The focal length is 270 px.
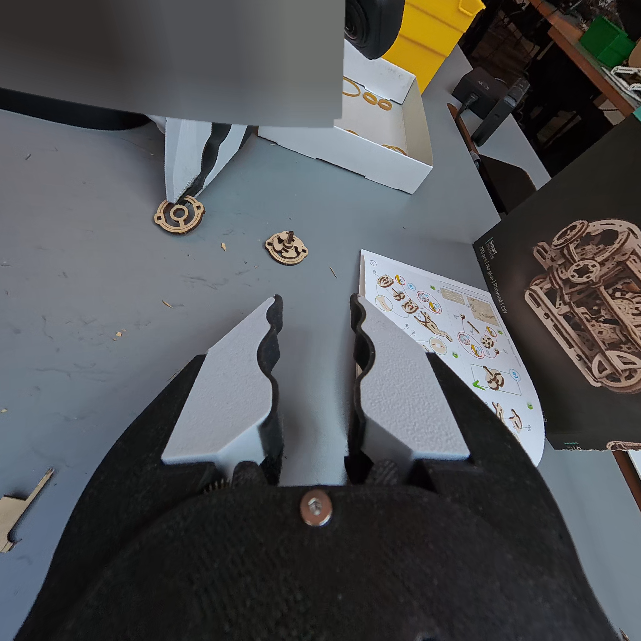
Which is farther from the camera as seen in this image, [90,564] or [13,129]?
[13,129]

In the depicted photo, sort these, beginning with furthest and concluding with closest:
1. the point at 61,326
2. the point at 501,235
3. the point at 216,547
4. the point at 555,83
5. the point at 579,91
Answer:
the point at 555,83
the point at 579,91
the point at 501,235
the point at 61,326
the point at 216,547

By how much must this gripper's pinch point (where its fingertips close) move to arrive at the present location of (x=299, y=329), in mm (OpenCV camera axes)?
(-12, 19, 29)

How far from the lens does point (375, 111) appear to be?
13.33 inches

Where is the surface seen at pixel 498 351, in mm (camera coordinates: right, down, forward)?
(143, 25, 216)

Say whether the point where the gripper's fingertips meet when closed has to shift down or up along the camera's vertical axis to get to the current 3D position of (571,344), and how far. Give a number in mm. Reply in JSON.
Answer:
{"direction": "down", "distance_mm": 30}

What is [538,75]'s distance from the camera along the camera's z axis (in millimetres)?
1690

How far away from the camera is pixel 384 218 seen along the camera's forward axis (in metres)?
0.259

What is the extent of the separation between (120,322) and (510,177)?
1.642 ft

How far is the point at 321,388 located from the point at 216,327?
76 millimetres

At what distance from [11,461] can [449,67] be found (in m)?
0.768

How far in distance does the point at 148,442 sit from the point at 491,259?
303mm

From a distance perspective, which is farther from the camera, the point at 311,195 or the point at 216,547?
the point at 311,195

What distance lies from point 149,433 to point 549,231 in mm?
289

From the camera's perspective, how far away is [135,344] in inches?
5.74

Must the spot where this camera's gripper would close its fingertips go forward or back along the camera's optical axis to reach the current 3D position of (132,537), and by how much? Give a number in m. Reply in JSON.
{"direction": "back", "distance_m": 0.104}

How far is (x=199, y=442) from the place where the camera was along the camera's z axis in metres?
0.066

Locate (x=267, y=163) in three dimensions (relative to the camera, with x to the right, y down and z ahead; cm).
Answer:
(-4.7, -13.8, 23.8)

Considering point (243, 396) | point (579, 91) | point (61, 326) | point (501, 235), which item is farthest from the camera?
point (579, 91)

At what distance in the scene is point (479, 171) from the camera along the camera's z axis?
38.5cm

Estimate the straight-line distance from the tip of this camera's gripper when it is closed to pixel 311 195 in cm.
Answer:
13.0

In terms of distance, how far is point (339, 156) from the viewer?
0.845 feet

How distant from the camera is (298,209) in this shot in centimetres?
22.8

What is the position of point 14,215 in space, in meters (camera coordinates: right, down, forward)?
(-0.174, -0.060, 0.153)

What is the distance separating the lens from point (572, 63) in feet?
4.779

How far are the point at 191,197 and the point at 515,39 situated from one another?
15.925 feet

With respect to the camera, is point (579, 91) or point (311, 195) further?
point (579, 91)
